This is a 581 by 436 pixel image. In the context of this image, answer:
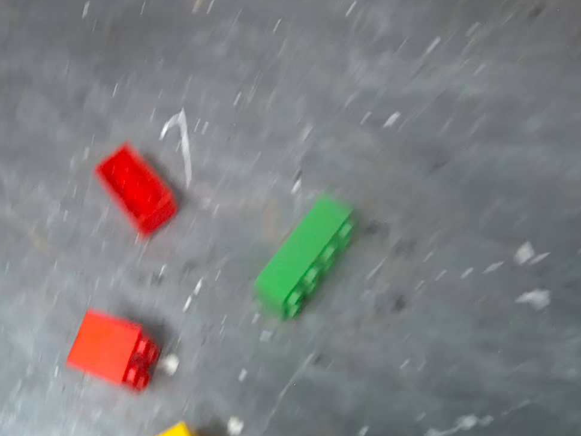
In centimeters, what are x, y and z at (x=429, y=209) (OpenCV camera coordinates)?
(7.9, -0.3, 28.9)

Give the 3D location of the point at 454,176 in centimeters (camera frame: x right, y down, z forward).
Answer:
(9.5, -2.1, 30.1)

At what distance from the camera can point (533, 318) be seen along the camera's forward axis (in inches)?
10.02

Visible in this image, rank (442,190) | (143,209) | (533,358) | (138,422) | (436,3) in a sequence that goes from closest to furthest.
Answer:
(138,422)
(533,358)
(143,209)
(442,190)
(436,3)

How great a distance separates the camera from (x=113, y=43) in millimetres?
393

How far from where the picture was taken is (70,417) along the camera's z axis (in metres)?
0.21

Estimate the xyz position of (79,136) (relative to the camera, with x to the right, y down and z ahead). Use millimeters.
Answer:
(-186, -70, 333)

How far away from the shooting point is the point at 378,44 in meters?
0.36

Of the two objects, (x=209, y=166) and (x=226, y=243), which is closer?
(x=226, y=243)

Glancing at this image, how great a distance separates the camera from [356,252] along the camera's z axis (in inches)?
10.77

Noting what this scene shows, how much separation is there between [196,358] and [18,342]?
0.432 ft

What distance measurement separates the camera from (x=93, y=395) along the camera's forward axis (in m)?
0.22

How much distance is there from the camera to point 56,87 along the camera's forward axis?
0.37m

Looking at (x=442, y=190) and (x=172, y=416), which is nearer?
(x=172, y=416)

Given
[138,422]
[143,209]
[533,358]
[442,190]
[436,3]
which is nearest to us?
[138,422]

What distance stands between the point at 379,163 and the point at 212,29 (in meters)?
0.20

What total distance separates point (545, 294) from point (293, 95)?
0.653 feet

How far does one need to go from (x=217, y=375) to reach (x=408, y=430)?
101mm

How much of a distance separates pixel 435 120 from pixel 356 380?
0.581ft

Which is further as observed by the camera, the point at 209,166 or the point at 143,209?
the point at 209,166

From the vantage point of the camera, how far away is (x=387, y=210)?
0.948 ft

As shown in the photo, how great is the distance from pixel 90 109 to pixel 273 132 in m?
0.17

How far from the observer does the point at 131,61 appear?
1.239ft
